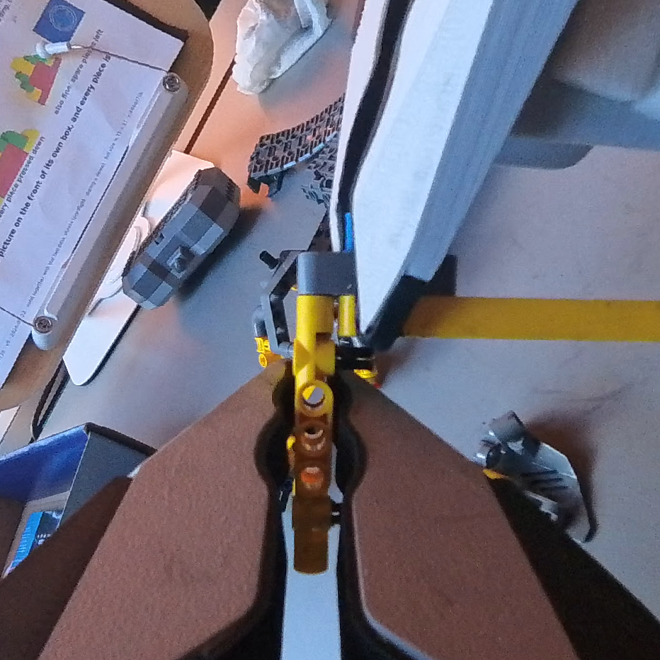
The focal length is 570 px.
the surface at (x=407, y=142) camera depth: 0.099 m
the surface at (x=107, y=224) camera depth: 0.401 m
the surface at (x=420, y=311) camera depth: 0.116 m
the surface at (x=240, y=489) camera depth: 0.089 m
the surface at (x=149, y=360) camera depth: 0.426 m
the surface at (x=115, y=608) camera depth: 0.067 m
